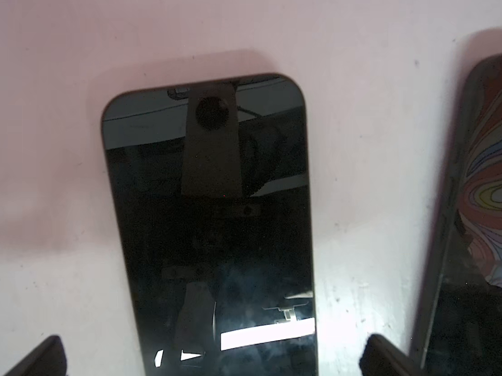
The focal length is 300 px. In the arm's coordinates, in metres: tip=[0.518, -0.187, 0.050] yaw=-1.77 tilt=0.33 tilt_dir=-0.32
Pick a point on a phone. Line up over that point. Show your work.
Phone: pixel (206, 145)
Spot straight below the gripper: (209, 307)
Offset right in the image ~ -0.001 m
Offset up in the image ~ 0.060 m
Image right, in the arm's axes = (cos(yaw), sin(yaw)) = (cos(-1.77), sin(-1.77)) = (-0.198, -0.980)
Image up, in the arm's axes = (-sin(yaw), cos(yaw)) = (0.980, -0.198)
Move = offset right * image right + offset up * image up = -0.001 * (-0.198, -0.980) + 0.060 * (0.980, -0.198) = (0.059, -0.011) m
Target = tip + move = (0.518, -0.187) + (0.059, -0.011) = (0.577, -0.198) m
Distance to move = sqrt(0.059**2 + (-0.011)**2) = 0.060 m
Lined up already (within 0.02 m)? 0.060 >= 0.02, so no
